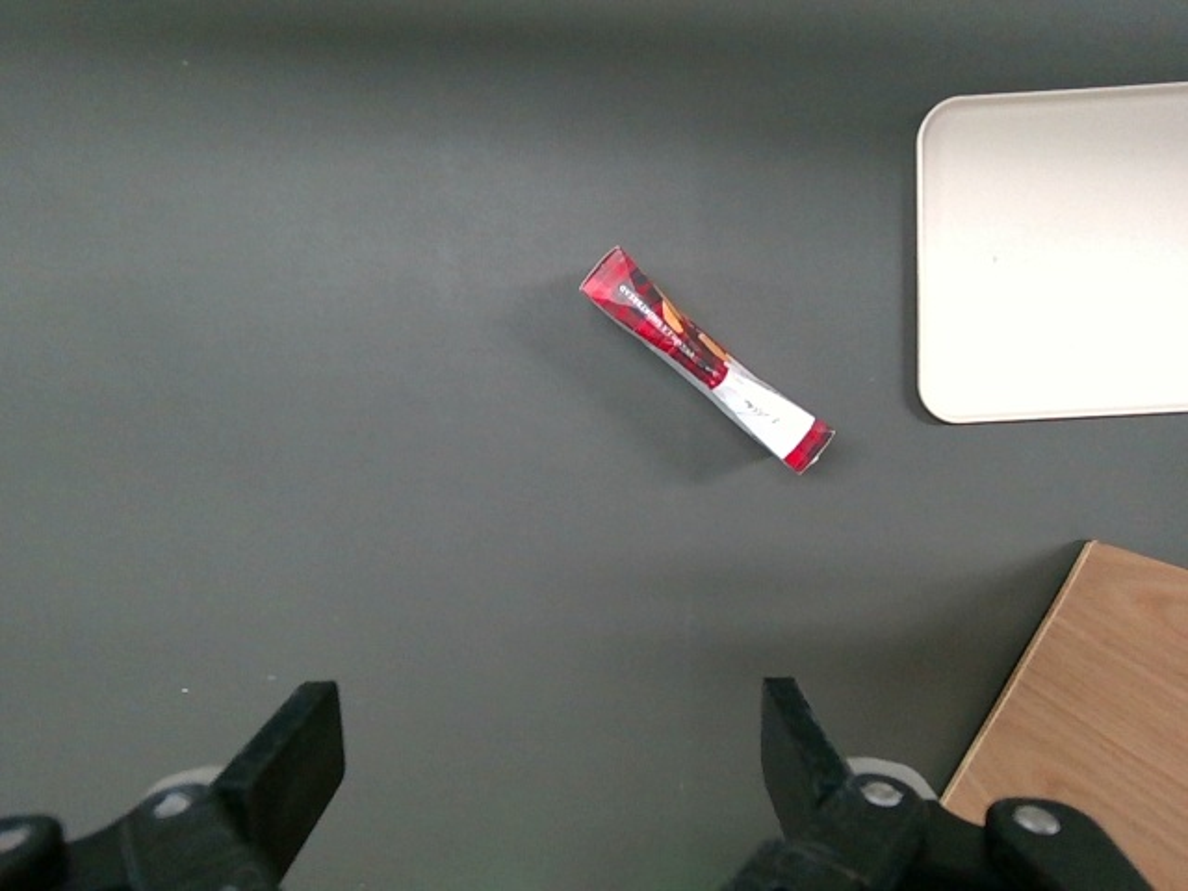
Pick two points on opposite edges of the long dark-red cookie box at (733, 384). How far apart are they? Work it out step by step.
Actual size ≈ 21.2 cm
Edge pixels: (595, 265), (817, 457)
Size in pixels = sqrt((817 - 595)^2 + (457 - 265)^2) = 294 px
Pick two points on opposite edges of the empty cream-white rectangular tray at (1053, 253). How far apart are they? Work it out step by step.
Actual size ≈ 26.7 cm
Edge pixels: (1052, 91), (1052, 418)
Size in pixels = 418 - 91 = 327 px
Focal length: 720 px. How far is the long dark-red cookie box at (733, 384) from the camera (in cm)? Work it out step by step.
Distance = focal length * actual size / size in pixels = 720 * 21.2 / 294 = 51.9 cm
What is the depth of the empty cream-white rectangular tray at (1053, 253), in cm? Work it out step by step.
Distance = focal length * actual size / size in pixels = 720 * 26.7 / 327 = 58.8 cm
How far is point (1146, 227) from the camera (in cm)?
59.4
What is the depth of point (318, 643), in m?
0.661
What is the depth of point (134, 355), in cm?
63.2
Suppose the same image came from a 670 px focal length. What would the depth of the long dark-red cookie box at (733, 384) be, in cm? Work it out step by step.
Distance = focal length * actual size / size in pixels = 670 * 21.2 / 294 = 48.3 cm
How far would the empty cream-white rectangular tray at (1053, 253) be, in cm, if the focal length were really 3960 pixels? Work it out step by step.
Distance = focal length * actual size / size in pixels = 3960 * 26.7 / 327 = 323.3 cm
